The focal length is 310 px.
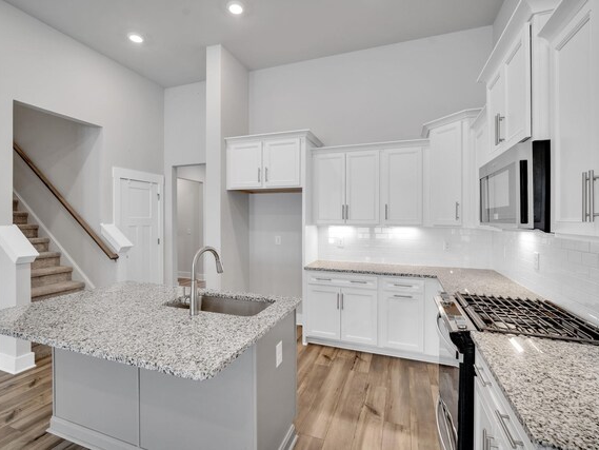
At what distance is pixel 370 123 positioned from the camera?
383 centimetres

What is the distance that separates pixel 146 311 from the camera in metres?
1.69

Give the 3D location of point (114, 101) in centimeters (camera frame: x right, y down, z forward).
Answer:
(-253, -168, 413)

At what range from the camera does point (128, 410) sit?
169 centimetres

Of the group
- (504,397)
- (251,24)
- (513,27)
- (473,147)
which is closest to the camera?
(504,397)

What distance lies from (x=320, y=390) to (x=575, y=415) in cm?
199

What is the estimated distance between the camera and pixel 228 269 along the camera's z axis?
12.5 ft

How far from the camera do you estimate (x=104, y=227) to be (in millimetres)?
3928

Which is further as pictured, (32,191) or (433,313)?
(32,191)

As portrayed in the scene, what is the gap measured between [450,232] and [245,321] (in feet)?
9.02

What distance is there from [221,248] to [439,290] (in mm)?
2395

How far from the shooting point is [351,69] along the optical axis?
3899mm

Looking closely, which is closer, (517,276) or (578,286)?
(578,286)

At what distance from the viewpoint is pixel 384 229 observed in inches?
145

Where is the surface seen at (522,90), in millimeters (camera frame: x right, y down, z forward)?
(1087, -658, 1530)

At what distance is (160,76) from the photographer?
4.56 meters

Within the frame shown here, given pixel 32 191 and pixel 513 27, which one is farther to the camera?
pixel 32 191

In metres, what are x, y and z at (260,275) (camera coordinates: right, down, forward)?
(-0.54, 0.70, 4.25)

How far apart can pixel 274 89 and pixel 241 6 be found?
1.27 metres

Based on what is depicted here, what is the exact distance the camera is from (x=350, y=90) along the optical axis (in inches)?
154

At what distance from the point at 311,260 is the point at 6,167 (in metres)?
3.24

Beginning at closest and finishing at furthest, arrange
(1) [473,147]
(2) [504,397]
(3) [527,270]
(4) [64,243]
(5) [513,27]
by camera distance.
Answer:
(2) [504,397] < (5) [513,27] < (3) [527,270] < (1) [473,147] < (4) [64,243]

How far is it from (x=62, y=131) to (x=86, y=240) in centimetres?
157
